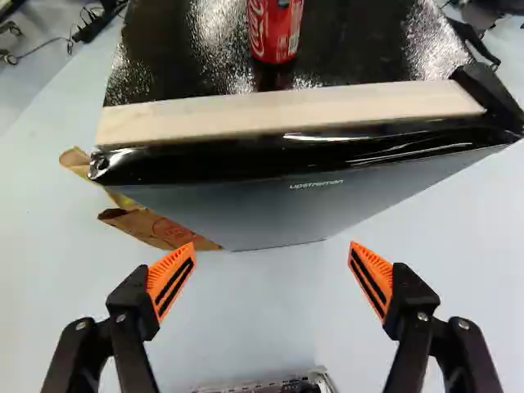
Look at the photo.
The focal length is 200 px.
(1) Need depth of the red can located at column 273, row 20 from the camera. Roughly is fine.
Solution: 19 cm
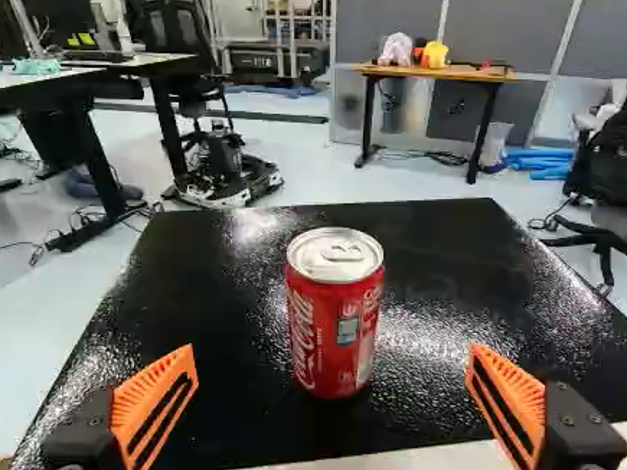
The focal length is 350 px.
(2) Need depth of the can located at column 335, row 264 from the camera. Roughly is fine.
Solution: 19 cm
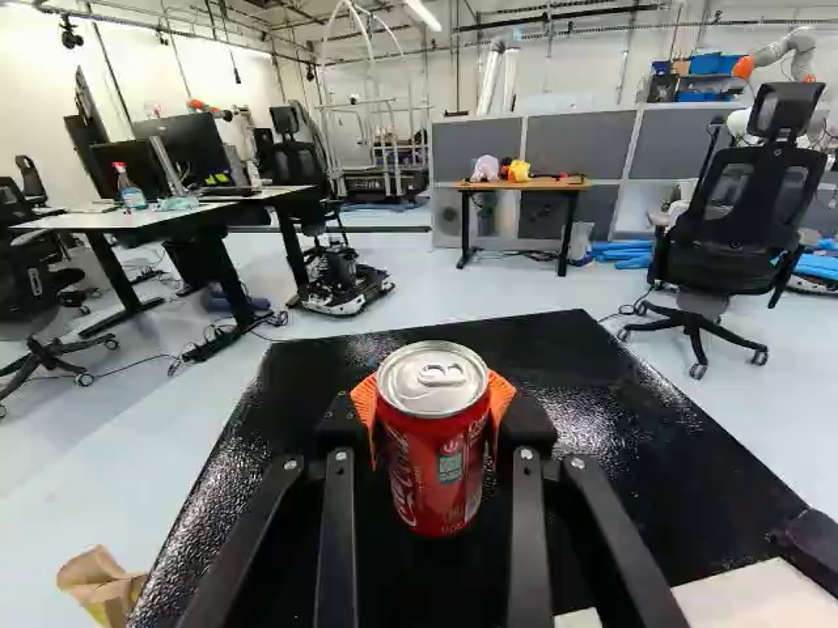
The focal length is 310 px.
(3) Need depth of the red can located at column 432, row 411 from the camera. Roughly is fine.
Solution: 14 cm
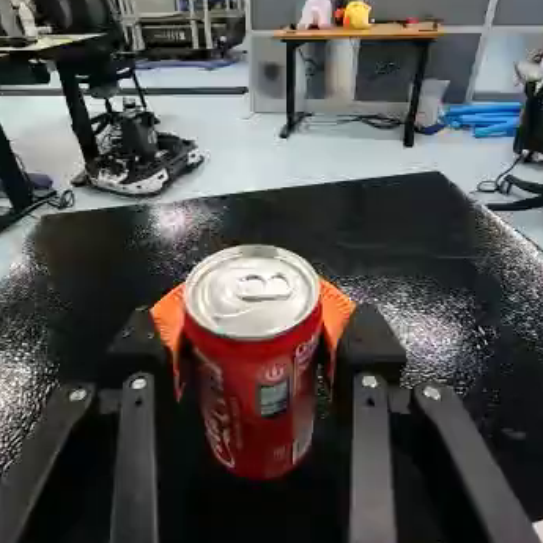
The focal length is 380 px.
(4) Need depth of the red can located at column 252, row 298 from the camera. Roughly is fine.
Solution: 15 cm
